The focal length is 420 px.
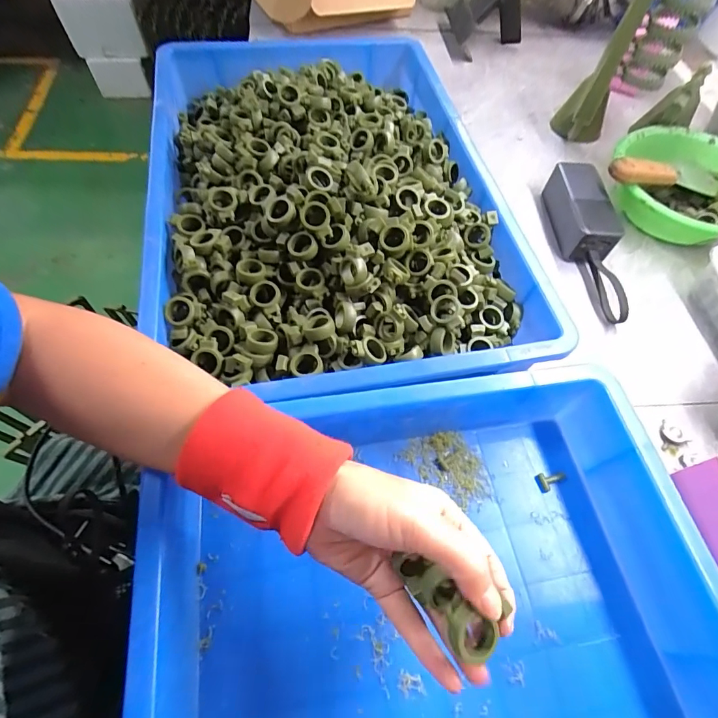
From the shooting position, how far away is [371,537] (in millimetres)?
226

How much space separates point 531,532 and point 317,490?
22.2 cm

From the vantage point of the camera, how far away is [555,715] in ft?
0.958

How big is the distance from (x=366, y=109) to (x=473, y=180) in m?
0.168

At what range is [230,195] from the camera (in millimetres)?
430

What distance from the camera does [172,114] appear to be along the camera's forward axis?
1.746ft

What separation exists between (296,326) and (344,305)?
0.150ft

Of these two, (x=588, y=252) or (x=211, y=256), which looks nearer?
(x=211, y=256)

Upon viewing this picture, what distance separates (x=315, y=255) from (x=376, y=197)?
0.268 ft

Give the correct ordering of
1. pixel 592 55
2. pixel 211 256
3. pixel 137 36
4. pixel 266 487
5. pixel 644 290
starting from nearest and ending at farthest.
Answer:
pixel 266 487, pixel 211 256, pixel 644 290, pixel 592 55, pixel 137 36

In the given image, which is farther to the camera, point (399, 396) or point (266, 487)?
point (399, 396)

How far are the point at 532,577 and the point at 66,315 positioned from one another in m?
0.397

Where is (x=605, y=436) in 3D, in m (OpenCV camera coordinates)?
(0.207, 0.065, 0.350)

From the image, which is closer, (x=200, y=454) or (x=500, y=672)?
(x=200, y=454)

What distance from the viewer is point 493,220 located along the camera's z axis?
1.442 ft

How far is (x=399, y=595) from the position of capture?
25.4cm

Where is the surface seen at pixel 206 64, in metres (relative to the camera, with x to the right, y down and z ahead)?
(-0.220, -0.425, 0.600)

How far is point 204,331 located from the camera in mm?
374

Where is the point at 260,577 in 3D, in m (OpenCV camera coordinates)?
(-0.076, 0.169, 0.323)

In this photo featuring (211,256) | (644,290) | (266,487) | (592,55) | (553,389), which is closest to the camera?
(266,487)

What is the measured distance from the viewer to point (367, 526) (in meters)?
0.225

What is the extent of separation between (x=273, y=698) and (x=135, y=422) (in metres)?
0.214

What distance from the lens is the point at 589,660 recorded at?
0.310m
